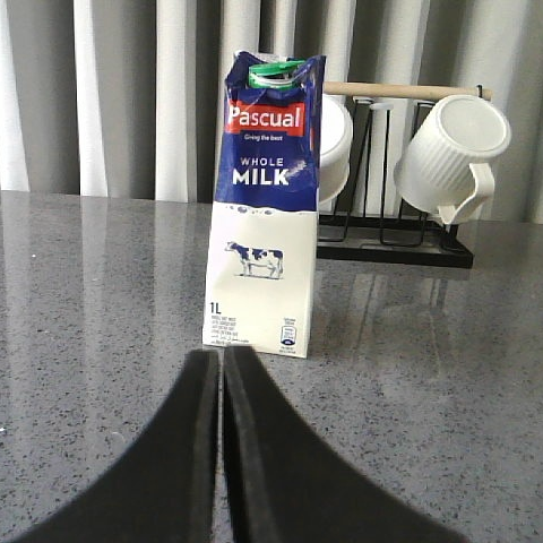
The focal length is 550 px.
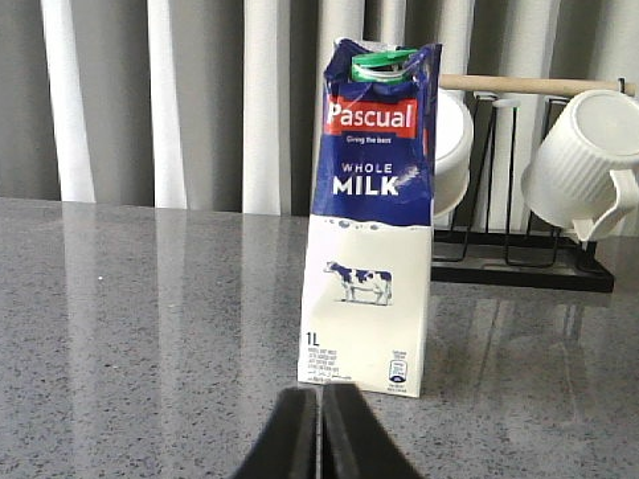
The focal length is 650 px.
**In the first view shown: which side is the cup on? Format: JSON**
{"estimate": "right"}

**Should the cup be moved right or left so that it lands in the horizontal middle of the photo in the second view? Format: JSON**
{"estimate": "left"}

